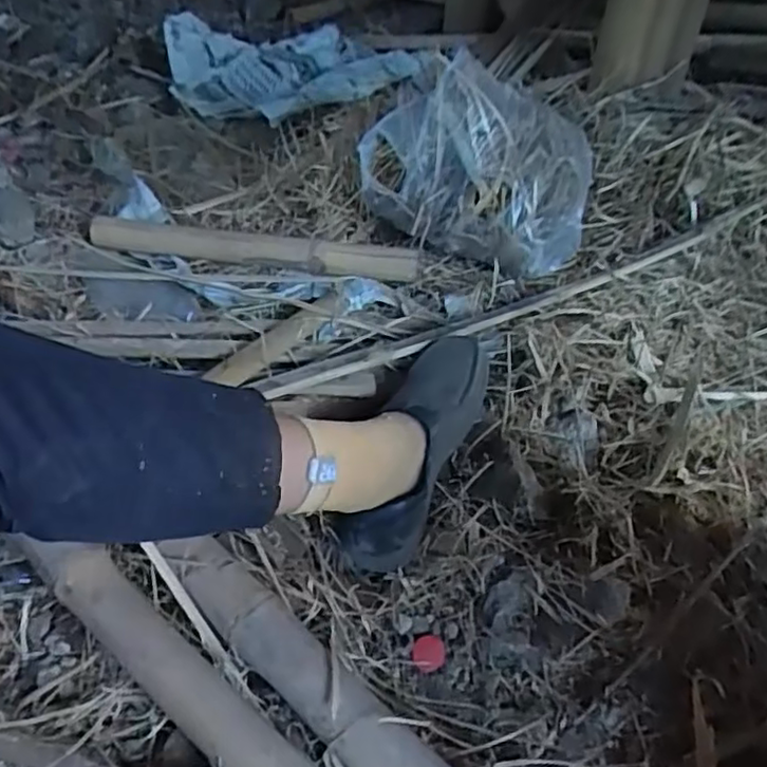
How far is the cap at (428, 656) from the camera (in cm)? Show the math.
Edge pixels: (428, 634), (428, 673)
Actual size ≈ 3.5 cm
Size in the image = 673 − 634 = 39 px
Focal length ≈ 680 px
Depth = focal length × actual size ÷ size in the image = 680 × 3.5 ÷ 39 = 61.0 cm
